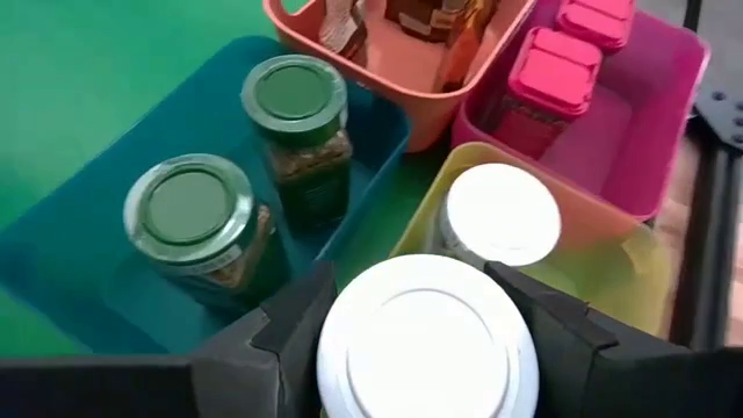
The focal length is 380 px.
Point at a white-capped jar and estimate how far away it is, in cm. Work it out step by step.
Position in the image: (428, 341)
Opposite edges: (320, 336), (529, 336)
Size in the image = 529 - 320 = 209 px
Actual size ≈ 4.4 cm
Distance from the camera = focal length · actual size / size in the image = 380 · 4.4 / 209 = 8.0 cm
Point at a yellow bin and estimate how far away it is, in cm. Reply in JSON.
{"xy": [604, 261], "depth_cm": 23.5}
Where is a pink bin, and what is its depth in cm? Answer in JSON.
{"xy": [650, 138], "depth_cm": 27.0}
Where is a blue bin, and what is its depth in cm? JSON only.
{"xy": [105, 221], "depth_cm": 21.4}
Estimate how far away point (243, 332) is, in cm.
6.5
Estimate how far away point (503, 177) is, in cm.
16.7
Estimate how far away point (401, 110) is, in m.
0.227
